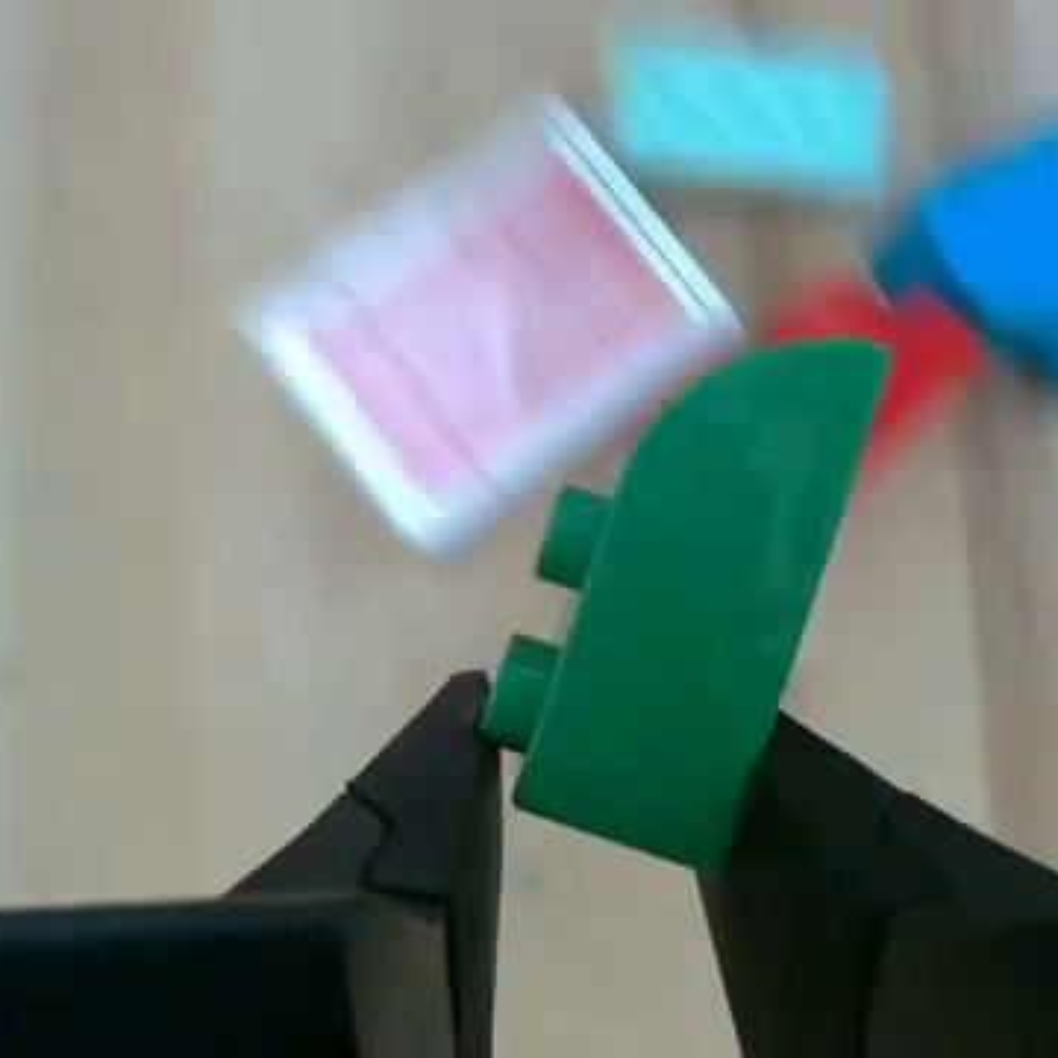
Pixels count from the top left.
Operator: Compute the real length of the studded green block. A rough figure will do.
Robot: 43 mm.
Operator: Tell me the width of the studded green block in the real world. A rough figure will do.
Robot: 23 mm.
